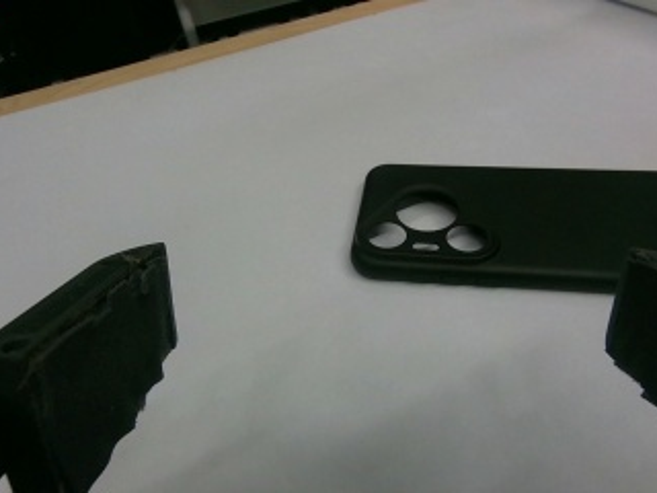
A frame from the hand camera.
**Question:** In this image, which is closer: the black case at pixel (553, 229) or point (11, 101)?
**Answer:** Going with the black case at pixel (553, 229).

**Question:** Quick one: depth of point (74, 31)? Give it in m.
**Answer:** Roughly 1.545 meters from the viewpoint.

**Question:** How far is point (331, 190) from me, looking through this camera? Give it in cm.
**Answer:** I'd estimate 25.1 centimeters.

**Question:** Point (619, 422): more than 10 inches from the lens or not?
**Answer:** no

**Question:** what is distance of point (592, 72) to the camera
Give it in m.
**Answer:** Around 0.312 meters.

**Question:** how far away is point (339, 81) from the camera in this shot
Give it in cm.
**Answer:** About 34.4 centimeters.

